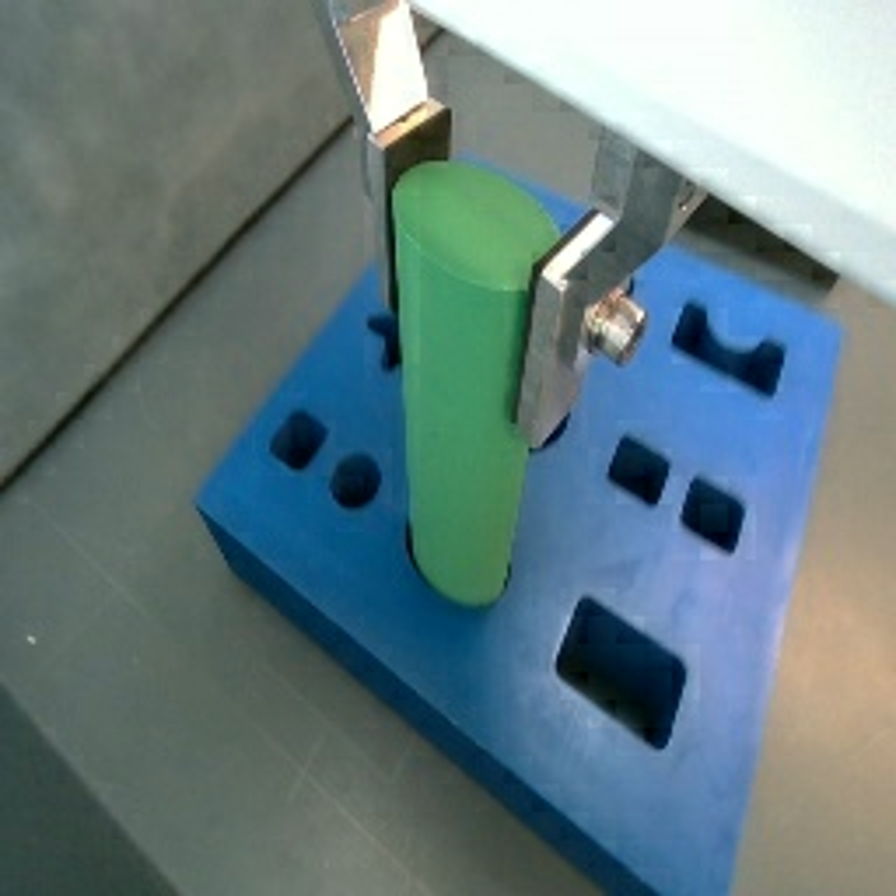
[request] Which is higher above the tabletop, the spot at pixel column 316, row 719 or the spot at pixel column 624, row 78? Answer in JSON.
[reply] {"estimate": "spot at pixel column 624, row 78"}
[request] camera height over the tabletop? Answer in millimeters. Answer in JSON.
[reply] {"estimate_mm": 249}
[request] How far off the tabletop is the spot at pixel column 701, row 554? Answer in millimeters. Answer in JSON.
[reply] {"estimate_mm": 49}
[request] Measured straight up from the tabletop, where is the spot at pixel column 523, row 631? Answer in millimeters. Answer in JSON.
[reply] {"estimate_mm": 49}
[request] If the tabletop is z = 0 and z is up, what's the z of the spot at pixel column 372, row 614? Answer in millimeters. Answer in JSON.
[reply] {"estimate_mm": 49}
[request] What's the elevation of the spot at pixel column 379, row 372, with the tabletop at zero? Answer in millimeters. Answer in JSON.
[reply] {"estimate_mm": 50}
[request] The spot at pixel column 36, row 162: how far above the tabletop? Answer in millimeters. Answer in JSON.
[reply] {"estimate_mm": 75}
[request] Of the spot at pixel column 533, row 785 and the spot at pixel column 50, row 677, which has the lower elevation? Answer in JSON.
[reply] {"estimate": "spot at pixel column 50, row 677"}
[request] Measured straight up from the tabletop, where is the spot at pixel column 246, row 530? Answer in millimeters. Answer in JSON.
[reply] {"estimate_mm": 50}
